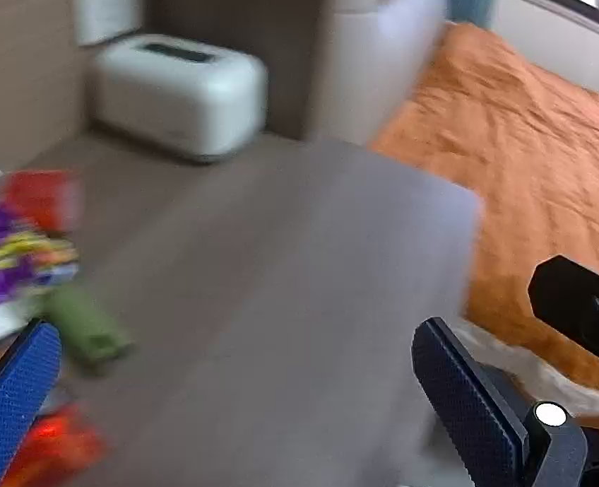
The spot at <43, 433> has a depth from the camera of 17.7 cm.
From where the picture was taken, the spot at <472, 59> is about 148.1 cm away.
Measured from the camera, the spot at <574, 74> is 195.8 cm away.
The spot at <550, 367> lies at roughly 74.1 cm from the camera.
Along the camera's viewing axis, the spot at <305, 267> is 35.5 cm out.
